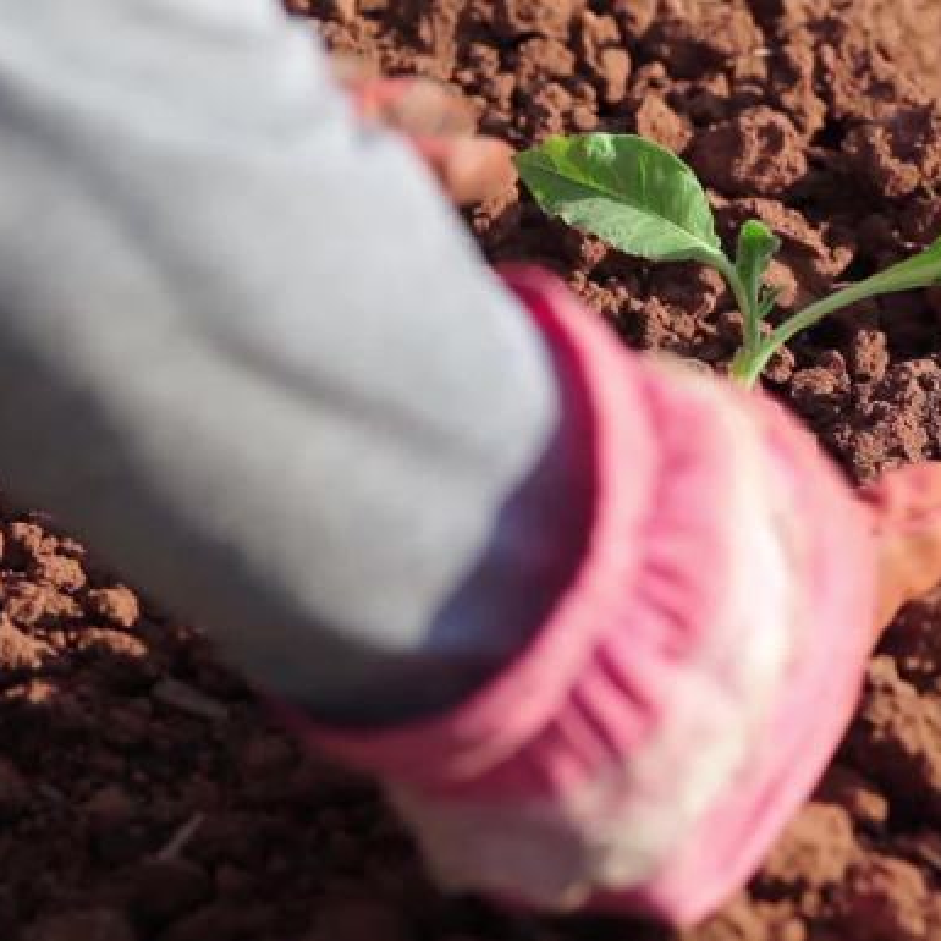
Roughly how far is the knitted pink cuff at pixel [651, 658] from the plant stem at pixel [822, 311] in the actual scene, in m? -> Around 0.233 metres
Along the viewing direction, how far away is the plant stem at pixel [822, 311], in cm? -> Around 91.8 centimetres
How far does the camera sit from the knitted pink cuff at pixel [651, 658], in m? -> Around 0.701 metres
